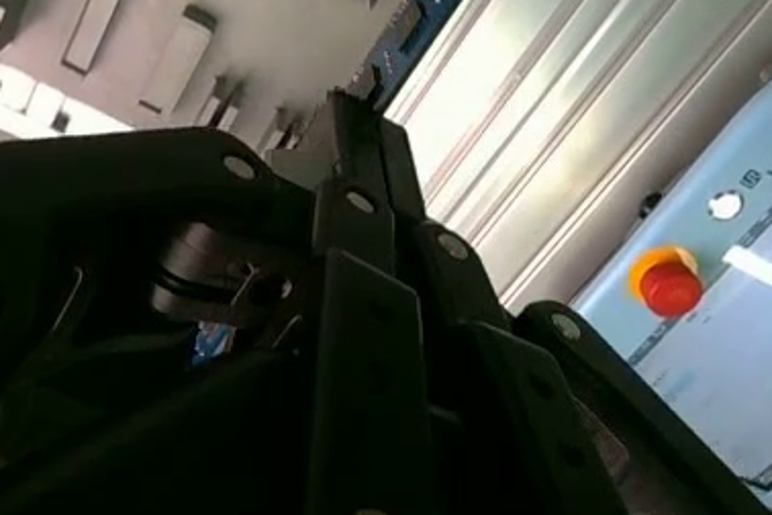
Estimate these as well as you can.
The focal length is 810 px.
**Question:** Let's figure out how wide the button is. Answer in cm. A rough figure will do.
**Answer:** 3 centimetres

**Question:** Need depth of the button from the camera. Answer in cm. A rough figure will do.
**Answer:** 41 centimetres

